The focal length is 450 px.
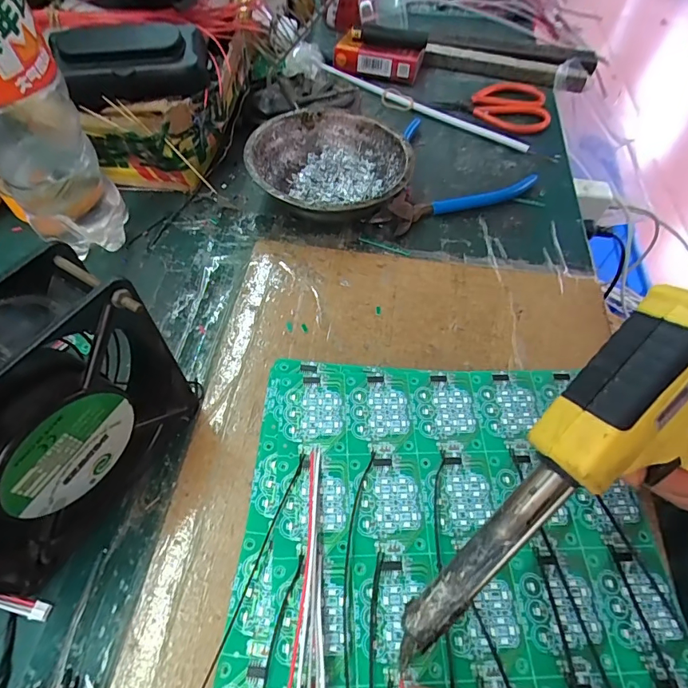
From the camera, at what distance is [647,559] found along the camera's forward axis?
0.219 meters

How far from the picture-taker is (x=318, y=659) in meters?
0.192

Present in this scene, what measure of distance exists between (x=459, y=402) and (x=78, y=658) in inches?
8.79

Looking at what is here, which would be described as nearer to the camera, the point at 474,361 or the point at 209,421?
the point at 209,421

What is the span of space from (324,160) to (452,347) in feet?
0.650

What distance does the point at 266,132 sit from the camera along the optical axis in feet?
1.186

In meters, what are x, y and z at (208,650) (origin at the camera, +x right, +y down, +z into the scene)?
(-0.061, 0.138, 0.202)

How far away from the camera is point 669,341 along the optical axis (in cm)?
15.7

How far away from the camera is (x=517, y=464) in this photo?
0.242 metres

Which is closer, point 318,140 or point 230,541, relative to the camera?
point 230,541

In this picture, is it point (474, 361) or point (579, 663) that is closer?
point (579, 663)

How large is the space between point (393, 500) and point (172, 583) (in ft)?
0.376

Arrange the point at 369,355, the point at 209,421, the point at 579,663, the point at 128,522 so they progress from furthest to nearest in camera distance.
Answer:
the point at 369,355 → the point at 209,421 → the point at 128,522 → the point at 579,663

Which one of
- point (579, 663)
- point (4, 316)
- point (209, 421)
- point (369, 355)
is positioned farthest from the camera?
point (369, 355)

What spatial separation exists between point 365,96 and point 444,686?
484 millimetres

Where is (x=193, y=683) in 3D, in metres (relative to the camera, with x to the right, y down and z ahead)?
(-0.066, 0.148, 0.195)

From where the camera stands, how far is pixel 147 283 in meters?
0.322

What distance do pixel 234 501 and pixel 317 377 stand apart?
82mm

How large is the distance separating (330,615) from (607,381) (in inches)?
6.06

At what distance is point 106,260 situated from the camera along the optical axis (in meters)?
0.332

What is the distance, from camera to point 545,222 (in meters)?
0.373

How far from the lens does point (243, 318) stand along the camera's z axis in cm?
30.2

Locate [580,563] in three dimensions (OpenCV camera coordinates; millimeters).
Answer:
(115, 107, 218)
